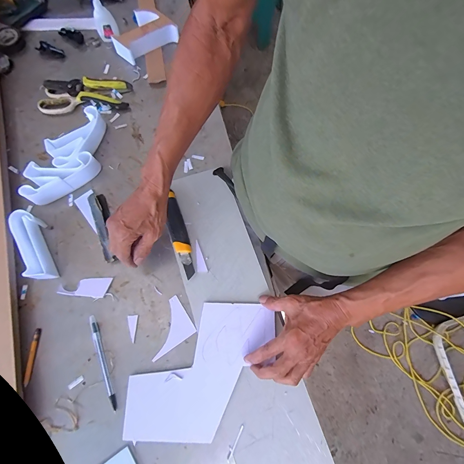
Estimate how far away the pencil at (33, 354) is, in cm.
45.3
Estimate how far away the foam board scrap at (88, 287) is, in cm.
48.2
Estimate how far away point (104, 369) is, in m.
0.447
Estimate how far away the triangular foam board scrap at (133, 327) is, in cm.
46.7
